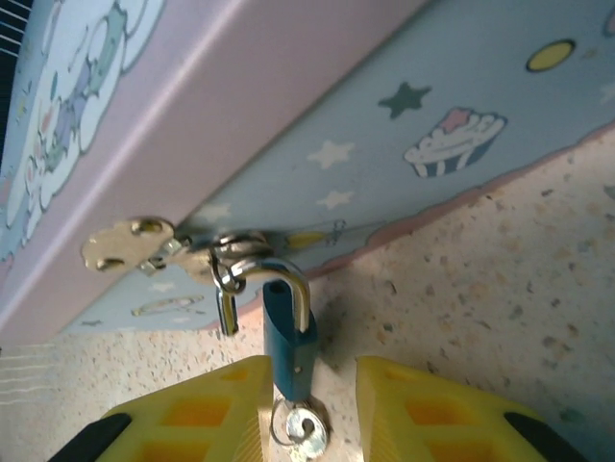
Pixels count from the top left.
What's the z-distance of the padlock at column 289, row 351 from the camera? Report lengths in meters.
0.097 m or so.
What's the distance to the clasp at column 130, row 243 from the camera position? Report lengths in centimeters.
The clasp at column 130, row 243 sits about 6.6 cm away.
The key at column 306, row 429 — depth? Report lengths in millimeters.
Maybe 113 mm.
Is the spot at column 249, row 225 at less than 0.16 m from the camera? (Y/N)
Y
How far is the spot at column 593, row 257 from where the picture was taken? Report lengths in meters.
Around 0.071 m.
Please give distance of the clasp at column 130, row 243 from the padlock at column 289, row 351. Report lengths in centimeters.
5.0 cm or so.
